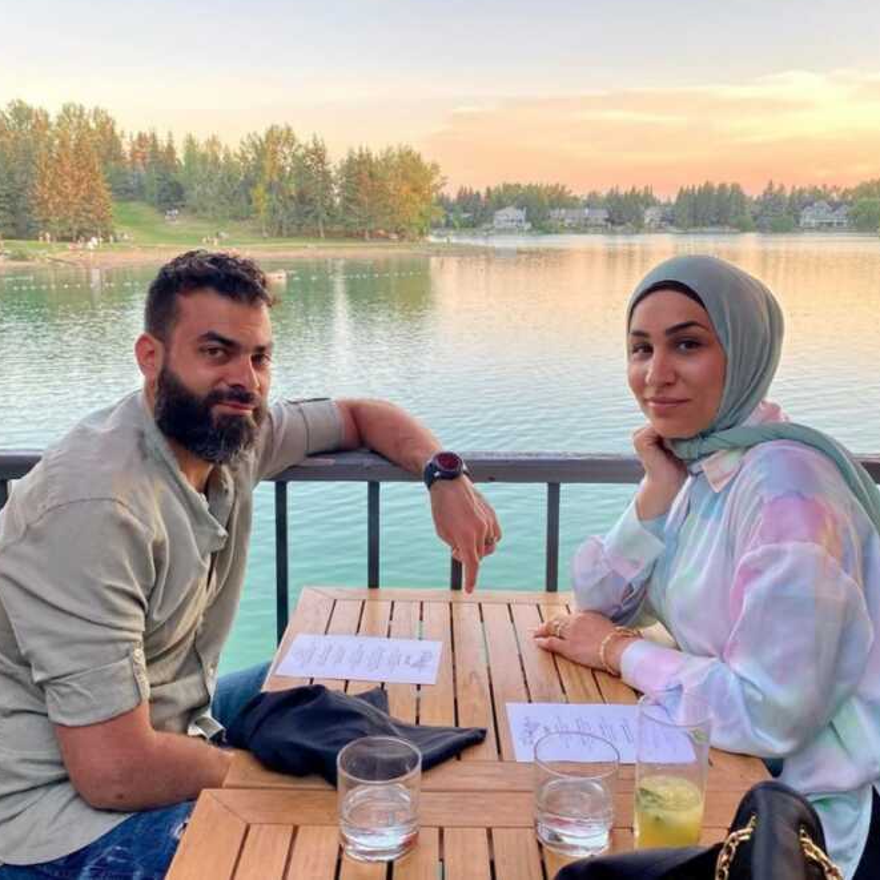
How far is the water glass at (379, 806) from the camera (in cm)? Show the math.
Edges: (379, 736), (379, 862)
Actual span ≈ 15.2 cm
Span in pixels = 862 - 736 = 126 px
Focal length ≈ 860 px
Distance from the camera = focal length * actual span / span in pixels = 860 * 15.2 / 126 = 103.7 cm
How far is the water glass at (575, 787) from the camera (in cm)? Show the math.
Edges: (575, 730), (575, 859)
Actual span ≈ 15.6 cm
Span in pixels = 859 - 730 = 129 px
Distance from the camera = focal length * actual span / span in pixels = 860 * 15.6 / 129 = 104.0 cm
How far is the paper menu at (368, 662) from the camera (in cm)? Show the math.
Edges: (280, 656), (439, 665)
Actual span ≈ 28.5 cm
Span in pixels = sqrt((439 - 280)^2 + (665 - 656)^2) = 159 px
Distance from the camera = focal length * actual span / span in pixels = 860 * 28.5 / 159 = 154.2 cm
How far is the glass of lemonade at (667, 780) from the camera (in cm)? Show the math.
Edges: (674, 691), (669, 847)
Actual span ≈ 19.0 cm
Span in pixels = sqrt((674 - 669)^2 + (847 - 691)^2) = 156 px
Distance from the camera = focal length * actual span / span in pixels = 860 * 19.0 / 156 = 104.7 cm
